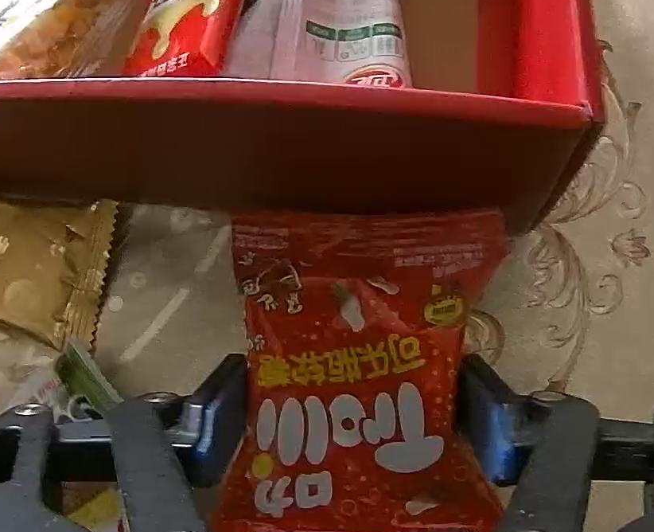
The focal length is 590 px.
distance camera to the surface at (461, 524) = 0.119 meters
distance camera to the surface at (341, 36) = 0.170 meters
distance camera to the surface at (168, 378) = 0.169 meters
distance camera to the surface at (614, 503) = 0.143 meters
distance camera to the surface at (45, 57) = 0.179 meters
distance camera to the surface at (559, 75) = 0.119 meters
